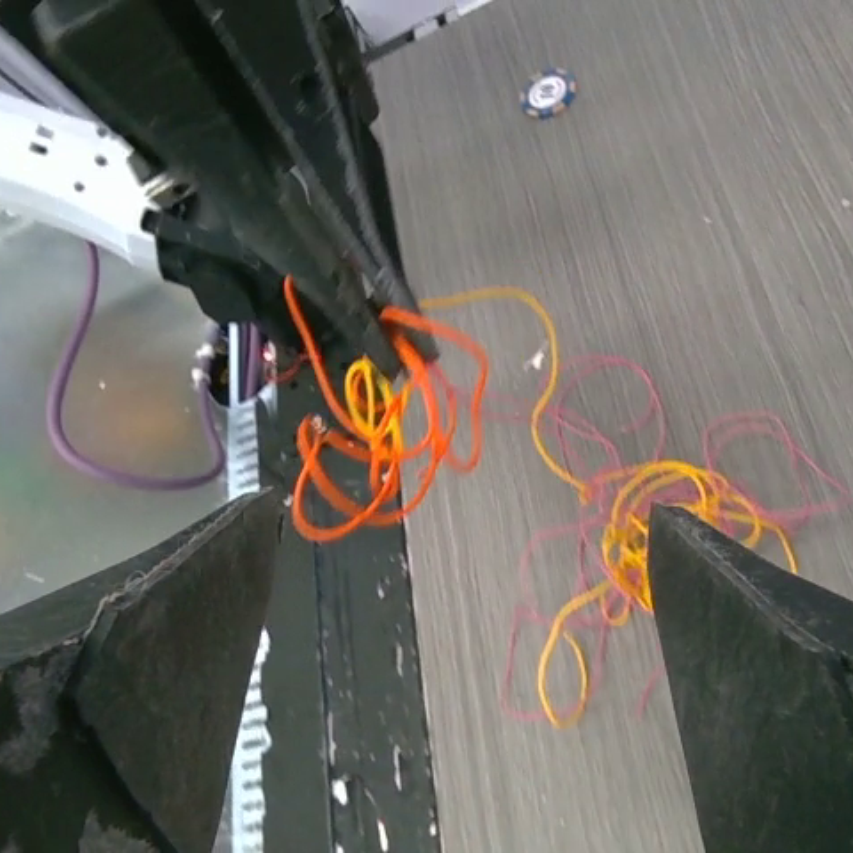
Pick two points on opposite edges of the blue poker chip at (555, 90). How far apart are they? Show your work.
Actual size: about 3.9 cm
Opposite edges: (522, 107), (574, 81)
Size in pixels = sqrt((574 - 522)^2 + (107 - 81)^2) = 58 px
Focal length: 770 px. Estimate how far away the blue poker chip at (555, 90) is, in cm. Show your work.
Distance = focal length * actual size / size in pixels = 770 * 3.9 / 58 = 51.8 cm
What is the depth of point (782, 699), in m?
0.085
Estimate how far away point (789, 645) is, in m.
0.083
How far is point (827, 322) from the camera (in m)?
0.395
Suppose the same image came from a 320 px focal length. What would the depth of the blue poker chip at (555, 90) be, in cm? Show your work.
Distance = focal length * actual size / size in pixels = 320 * 3.9 / 58 = 21.5 cm
